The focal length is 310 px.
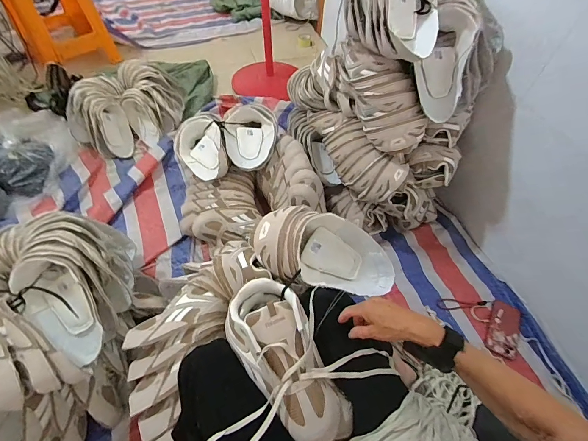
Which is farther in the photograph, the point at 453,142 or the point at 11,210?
the point at 11,210

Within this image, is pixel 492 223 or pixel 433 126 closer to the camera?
pixel 433 126

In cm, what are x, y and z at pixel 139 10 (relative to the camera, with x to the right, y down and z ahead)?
(-99.0, -134.6, 198.8)

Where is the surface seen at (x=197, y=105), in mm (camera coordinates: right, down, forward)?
(-440, -521, 1409)

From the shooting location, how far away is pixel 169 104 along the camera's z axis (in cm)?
130.0

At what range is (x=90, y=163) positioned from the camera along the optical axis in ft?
3.953

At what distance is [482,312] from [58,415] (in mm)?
1067

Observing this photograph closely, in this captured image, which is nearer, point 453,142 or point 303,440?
point 303,440

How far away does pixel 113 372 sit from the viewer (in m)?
0.715

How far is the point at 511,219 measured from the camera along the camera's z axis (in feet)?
2.859

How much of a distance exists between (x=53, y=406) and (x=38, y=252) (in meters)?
0.317

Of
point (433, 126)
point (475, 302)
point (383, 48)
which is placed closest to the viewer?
point (383, 48)

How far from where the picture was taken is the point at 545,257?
2.600ft

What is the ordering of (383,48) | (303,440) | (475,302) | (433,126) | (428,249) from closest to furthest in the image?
(303,440) → (383,48) → (433,126) → (475,302) → (428,249)

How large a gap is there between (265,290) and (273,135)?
2.110ft

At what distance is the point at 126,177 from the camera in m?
1.146

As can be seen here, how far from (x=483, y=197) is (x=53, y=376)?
1.159 m

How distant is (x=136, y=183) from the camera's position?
111.6cm

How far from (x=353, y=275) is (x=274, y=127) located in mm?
609

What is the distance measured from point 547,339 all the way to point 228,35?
203.3cm

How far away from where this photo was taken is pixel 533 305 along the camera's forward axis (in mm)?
852

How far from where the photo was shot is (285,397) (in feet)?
1.525

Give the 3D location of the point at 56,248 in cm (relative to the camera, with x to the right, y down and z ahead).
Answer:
(-51.0, 6.0, 66.5)
